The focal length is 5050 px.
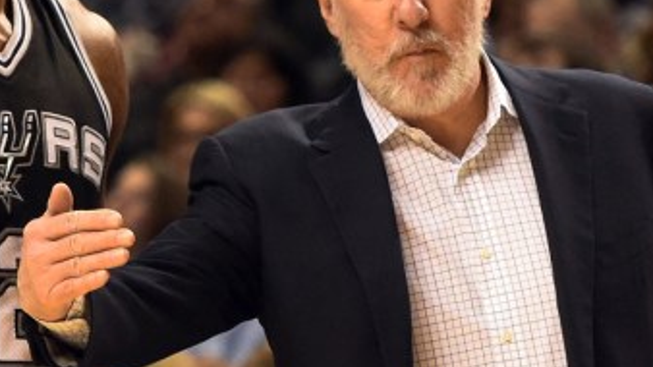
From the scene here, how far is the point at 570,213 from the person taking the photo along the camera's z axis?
6.56 meters

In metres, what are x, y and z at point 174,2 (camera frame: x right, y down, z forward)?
(-0.58, -0.69, 19.30)

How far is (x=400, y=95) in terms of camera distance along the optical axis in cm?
660

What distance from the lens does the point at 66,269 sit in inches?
230

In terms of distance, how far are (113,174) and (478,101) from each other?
1039 centimetres

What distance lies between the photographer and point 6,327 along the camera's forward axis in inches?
262

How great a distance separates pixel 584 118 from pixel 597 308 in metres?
0.34

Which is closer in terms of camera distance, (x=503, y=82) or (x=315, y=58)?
(x=503, y=82)

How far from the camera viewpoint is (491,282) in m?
6.50

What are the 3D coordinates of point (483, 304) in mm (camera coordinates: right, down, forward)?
(202, 155, 6489)

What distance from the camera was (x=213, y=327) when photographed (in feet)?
20.9

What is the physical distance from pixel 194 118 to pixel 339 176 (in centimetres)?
939

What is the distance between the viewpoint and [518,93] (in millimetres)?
6762

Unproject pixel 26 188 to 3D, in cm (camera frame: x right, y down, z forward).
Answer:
(-40, 1, 670)

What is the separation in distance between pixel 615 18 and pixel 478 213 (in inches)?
430

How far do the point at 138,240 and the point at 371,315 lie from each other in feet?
27.8

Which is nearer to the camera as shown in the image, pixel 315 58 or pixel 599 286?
pixel 599 286

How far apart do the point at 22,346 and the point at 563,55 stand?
8.61 m

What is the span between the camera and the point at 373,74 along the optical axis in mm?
6635

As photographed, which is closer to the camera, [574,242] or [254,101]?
[574,242]

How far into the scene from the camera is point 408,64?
6.57 m
